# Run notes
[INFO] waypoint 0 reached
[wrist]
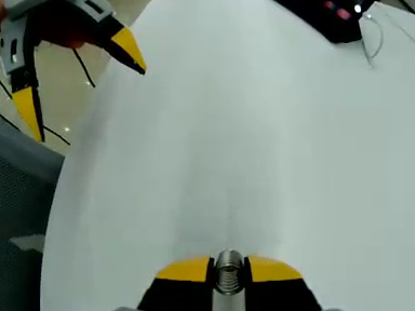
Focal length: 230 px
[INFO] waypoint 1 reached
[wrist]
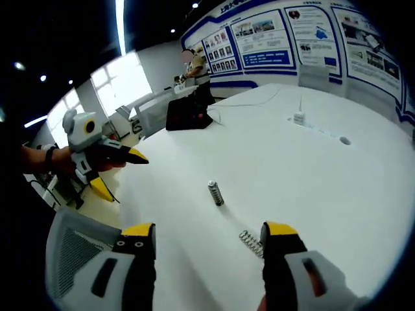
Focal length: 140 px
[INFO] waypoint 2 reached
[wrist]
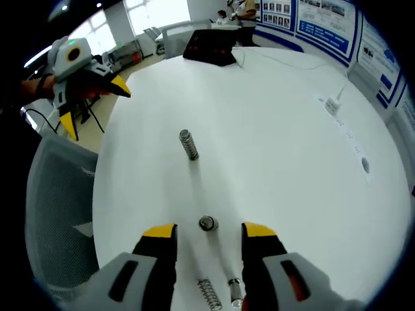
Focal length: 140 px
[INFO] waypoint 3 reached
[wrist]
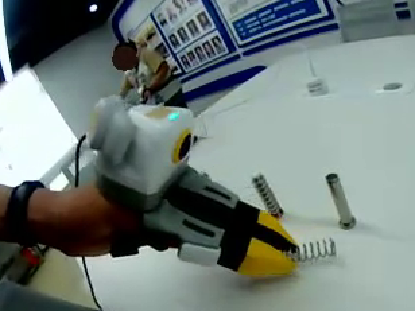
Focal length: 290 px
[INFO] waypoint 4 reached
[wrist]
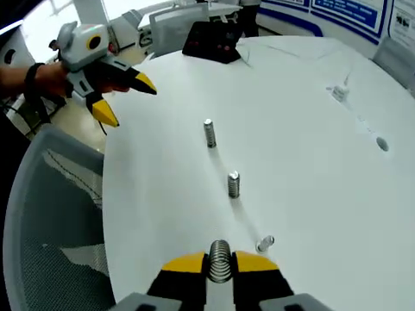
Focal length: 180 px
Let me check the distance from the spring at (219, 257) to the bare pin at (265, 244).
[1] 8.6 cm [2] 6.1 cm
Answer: 1
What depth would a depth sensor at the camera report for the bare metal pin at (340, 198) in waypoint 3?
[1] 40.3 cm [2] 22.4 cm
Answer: 2
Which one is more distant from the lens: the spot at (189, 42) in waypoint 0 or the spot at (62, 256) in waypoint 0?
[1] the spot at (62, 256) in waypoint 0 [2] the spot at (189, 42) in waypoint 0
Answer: 2
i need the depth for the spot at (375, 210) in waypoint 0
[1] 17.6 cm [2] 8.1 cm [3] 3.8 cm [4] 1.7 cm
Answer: 1
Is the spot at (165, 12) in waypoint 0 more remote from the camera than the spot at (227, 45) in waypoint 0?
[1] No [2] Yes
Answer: 2
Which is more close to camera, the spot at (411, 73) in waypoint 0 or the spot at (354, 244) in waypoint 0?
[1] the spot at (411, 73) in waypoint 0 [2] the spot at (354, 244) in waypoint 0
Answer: 2
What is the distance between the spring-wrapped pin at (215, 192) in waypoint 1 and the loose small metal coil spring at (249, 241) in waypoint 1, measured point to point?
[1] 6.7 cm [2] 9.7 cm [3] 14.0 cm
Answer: 2
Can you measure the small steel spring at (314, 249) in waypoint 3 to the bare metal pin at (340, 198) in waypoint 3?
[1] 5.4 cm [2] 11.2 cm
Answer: 1
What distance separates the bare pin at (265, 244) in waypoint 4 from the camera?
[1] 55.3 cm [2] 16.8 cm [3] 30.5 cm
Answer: 2
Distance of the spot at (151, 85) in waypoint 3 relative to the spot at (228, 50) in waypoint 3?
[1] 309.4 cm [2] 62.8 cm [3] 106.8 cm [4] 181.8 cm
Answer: 3
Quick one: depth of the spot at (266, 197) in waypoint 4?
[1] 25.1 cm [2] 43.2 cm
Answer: 1
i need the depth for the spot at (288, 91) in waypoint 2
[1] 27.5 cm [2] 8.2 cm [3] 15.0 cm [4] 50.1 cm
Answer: 1
